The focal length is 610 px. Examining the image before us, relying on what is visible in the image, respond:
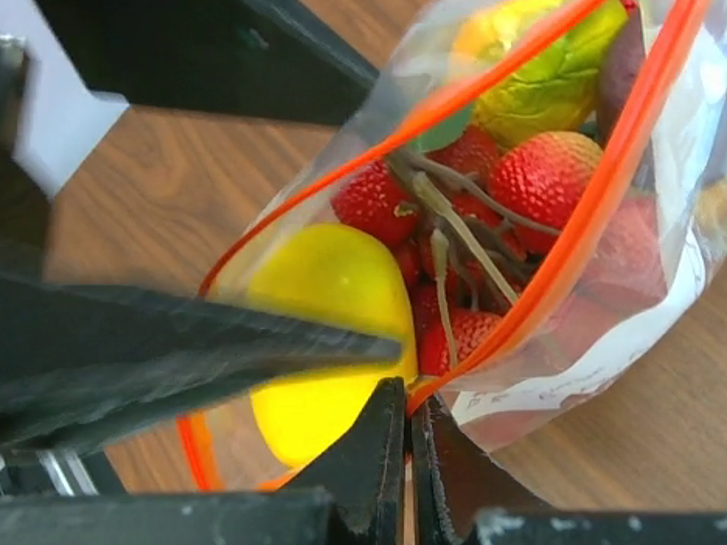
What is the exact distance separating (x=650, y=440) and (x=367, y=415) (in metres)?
0.214

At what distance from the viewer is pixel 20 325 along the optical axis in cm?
7.7

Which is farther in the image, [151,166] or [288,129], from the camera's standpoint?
[151,166]

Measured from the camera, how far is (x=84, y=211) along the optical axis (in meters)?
0.491

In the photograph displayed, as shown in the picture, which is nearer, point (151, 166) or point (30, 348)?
point (30, 348)

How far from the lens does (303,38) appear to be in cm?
12.8

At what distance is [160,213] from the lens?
454 millimetres

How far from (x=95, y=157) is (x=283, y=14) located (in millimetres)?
424

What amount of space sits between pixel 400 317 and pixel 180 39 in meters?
0.077

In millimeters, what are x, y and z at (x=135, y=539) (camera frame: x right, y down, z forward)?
(-12, 14, 33)

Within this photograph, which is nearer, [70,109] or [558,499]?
[558,499]

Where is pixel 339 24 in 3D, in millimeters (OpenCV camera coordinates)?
(-15, -167, 426)

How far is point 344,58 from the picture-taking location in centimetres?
13.8

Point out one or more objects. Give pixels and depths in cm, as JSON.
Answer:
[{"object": "glossy plastic fake food", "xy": [550, 177], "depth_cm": 16.1}]

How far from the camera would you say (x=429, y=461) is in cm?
9.1

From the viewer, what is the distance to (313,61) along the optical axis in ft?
0.437

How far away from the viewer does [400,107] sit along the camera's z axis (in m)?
0.147

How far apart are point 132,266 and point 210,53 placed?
1.145 feet
